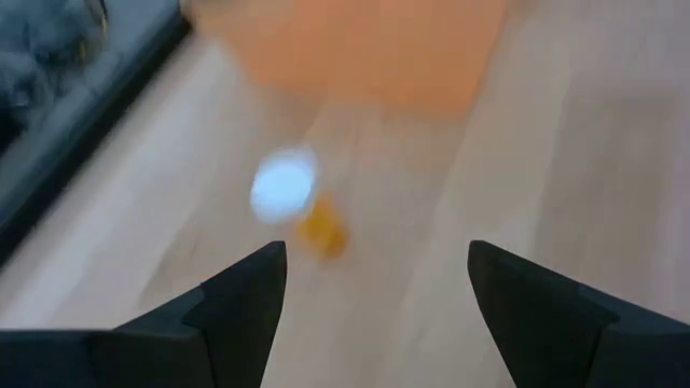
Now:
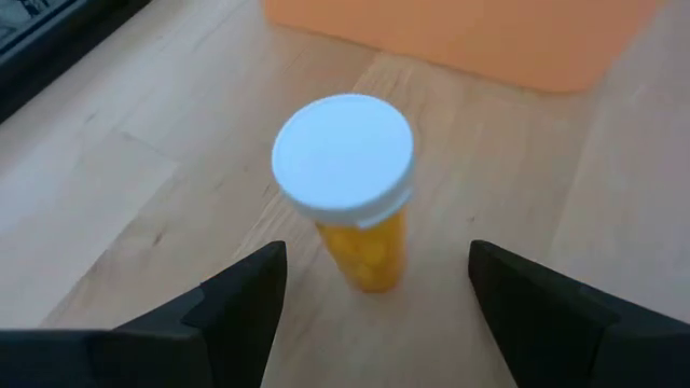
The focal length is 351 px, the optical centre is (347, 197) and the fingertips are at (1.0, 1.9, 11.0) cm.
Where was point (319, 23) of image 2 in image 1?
[282, 82]
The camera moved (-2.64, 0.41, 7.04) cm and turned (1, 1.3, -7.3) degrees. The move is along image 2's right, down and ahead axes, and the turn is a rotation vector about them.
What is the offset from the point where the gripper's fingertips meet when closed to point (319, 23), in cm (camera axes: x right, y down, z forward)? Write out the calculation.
Match in image 1: (282, 82)
Lens distortion: small
Without the rotation = (282, 82) rotated by (-1, -1.3, 7.3) degrees = (289, 80)
Shift in y = 80 − 23 = 57 px
Pixels from centre = 80 − 197 = -117 px
Depth = (focal length × move down − pixels from centre × move ahead) ÷ shift = (351 × 0.41 − (-117) × 7.04) ÷ 57 = (143.91 − (-823.68)) ÷ 57 = 967.59 ÷ 57 = 17.0 cm
Right of the camera = (x − centre x) × depth ÷ focal length = (319 − 347) × 17.0 ÷ 351 = -1.4 cm
Down from the camera = (y − centre y) × depth ÷ focal length = (23 − 197) × 17.0 ÷ 351 = -8.4 cm
From the fingertips = (right, down, depth) − fingertips = (-1.4, -8.4, 17.0) − (1.0, 1.9, 11.0) = (-2.4, -10.3, 6.0) cm
If I closed now, would that point be between the fingertips? no
